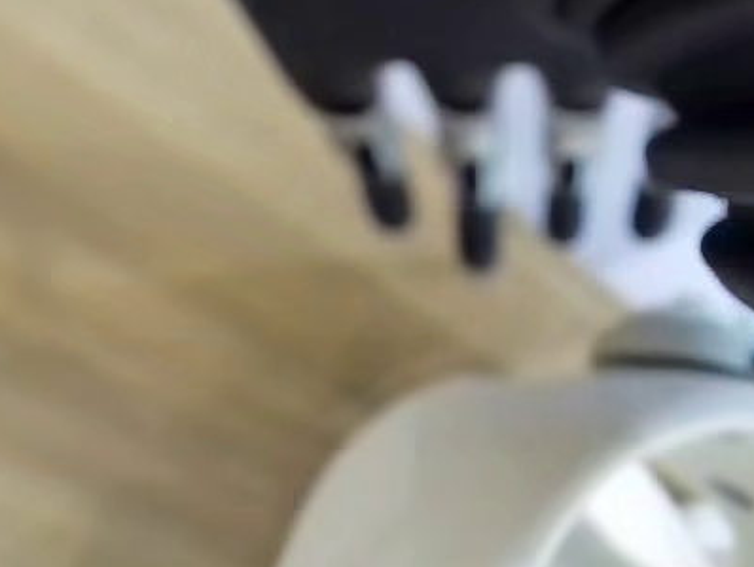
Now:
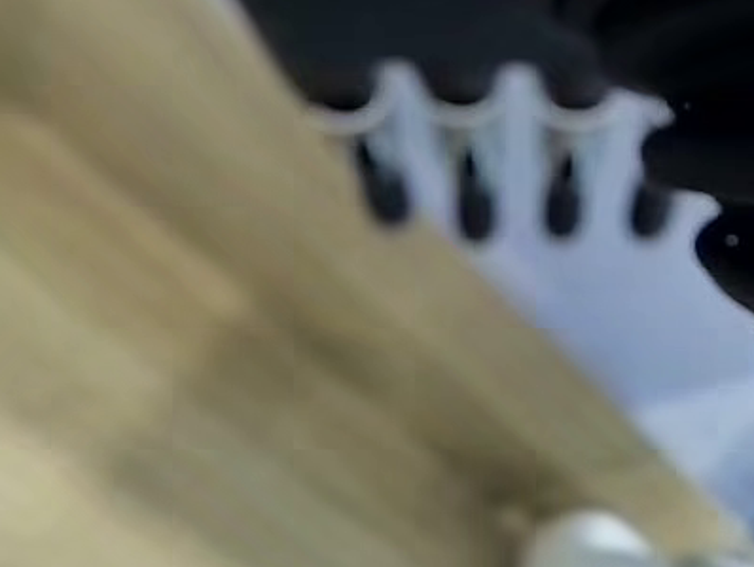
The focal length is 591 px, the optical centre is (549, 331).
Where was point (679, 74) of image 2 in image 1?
on the gripper
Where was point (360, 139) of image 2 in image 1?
on the gripper
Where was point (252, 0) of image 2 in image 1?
on the gripper
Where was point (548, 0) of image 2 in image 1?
on the gripper
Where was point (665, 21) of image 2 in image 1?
on the gripper
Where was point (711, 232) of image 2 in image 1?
on the gripper
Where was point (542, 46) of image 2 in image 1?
on the gripper
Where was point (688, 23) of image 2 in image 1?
on the gripper
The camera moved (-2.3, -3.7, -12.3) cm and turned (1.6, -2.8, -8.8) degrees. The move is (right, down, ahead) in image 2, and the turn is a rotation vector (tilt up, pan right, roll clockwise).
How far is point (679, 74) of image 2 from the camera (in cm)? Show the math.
Same point in image 1: it moves with the camera, so can't triangulate
Estimated depth: about 7.0 cm
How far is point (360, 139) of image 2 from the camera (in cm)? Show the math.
Same point in image 1: it moves with the camera, so can't triangulate
Estimated depth: about 12.4 cm
